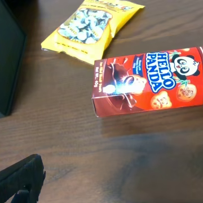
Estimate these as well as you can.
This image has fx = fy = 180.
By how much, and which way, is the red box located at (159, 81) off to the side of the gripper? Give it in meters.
My estimate is 0.031m to the right.
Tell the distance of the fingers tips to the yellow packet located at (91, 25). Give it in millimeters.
257mm.
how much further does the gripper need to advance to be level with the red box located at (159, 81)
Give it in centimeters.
Looks like 11.1cm.
